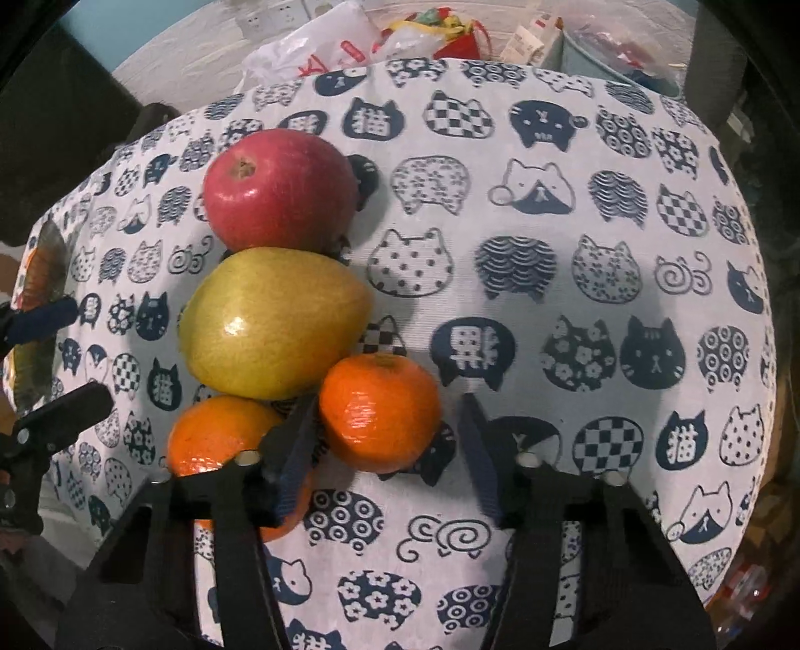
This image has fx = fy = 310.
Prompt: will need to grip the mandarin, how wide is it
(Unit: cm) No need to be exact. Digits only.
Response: 4

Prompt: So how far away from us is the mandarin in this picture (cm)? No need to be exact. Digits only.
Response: 10

